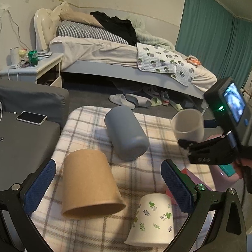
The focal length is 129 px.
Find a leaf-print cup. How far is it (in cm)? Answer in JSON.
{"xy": [152, 219], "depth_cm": 12.9}
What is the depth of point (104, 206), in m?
0.176
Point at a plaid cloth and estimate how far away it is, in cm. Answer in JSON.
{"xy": [91, 122], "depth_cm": 33.6}
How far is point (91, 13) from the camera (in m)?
1.129
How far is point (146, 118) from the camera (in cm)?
38.2
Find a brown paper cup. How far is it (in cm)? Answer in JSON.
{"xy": [89, 181], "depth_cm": 14.1}
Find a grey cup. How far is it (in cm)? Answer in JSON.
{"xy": [125, 133], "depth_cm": 23.9}
